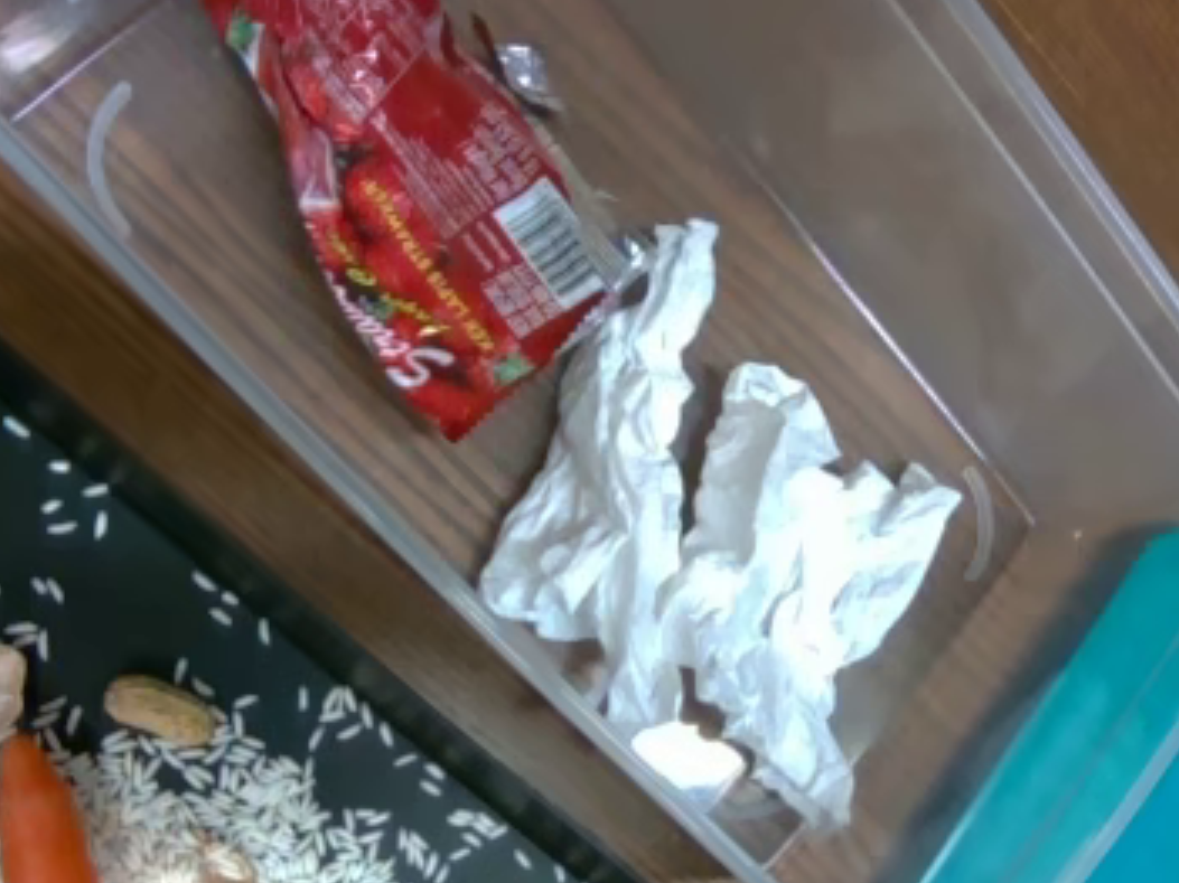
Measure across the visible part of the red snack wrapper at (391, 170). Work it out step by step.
True size ≈ 6.2 cm
Edges: (308, 226), (506, 94)
Size in pixels = √((506 − 308)² + (226 − 94)²) = 238 px
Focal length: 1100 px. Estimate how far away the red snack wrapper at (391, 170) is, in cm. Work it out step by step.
Depth = focal length × true size ÷ size in pixels = 1100 × 6.2 ÷ 238 = 28.7 cm
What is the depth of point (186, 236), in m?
0.28
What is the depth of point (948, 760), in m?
0.37
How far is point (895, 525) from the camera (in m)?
0.33
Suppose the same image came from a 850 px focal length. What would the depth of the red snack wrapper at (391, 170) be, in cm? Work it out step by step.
Depth = focal length × true size ÷ size in pixels = 850 × 6.2 ÷ 238 = 22.1 cm
